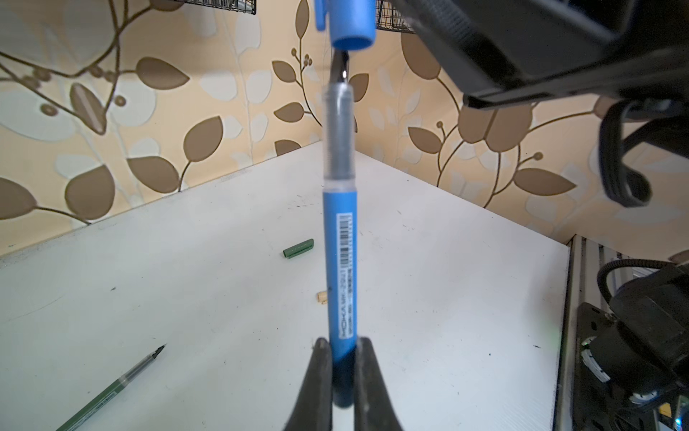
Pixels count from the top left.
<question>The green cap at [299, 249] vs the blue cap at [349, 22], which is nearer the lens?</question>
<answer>The blue cap.</answer>
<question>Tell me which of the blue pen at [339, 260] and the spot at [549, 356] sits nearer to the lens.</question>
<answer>The blue pen at [339, 260].</answer>
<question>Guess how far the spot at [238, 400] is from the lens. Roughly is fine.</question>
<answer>0.26 m.</answer>
